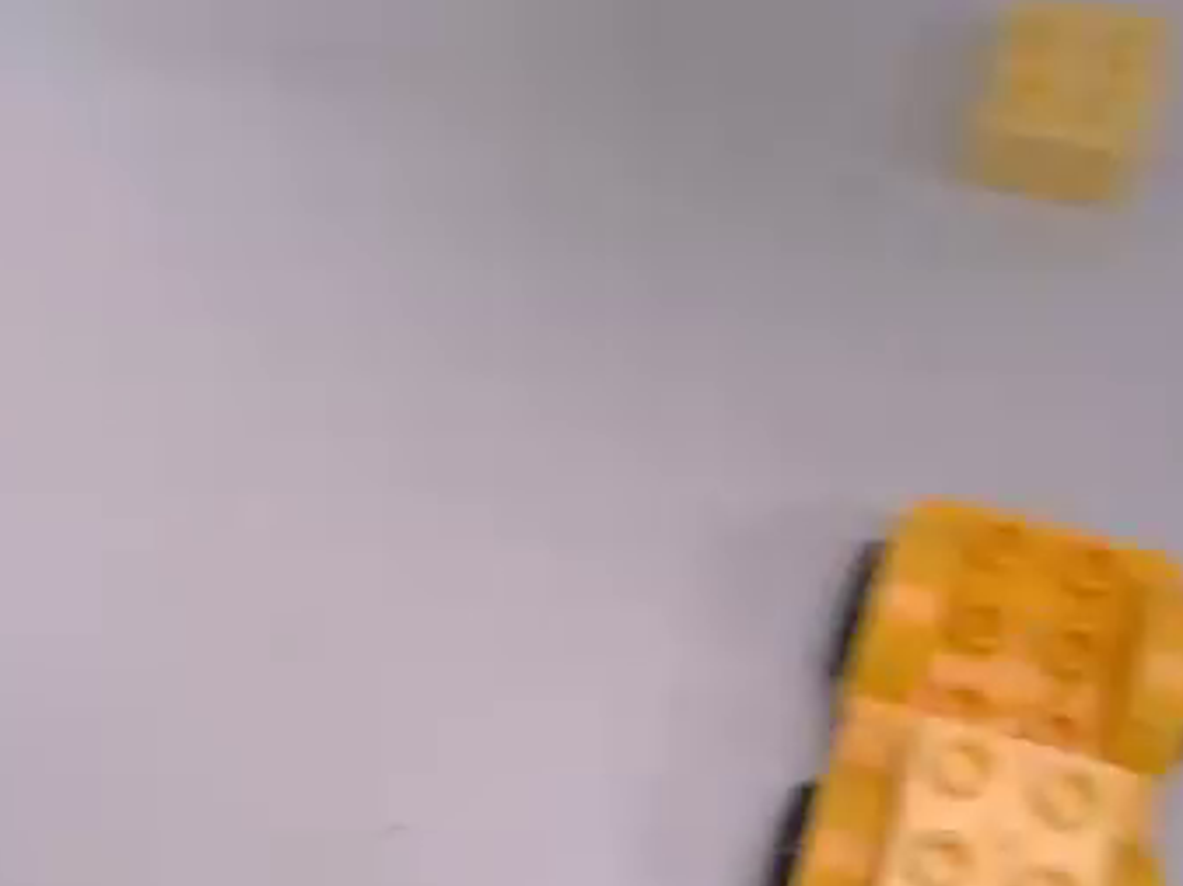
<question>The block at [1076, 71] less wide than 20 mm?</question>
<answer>no</answer>
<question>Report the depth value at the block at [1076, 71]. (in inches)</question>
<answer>around 11.0 in</answer>
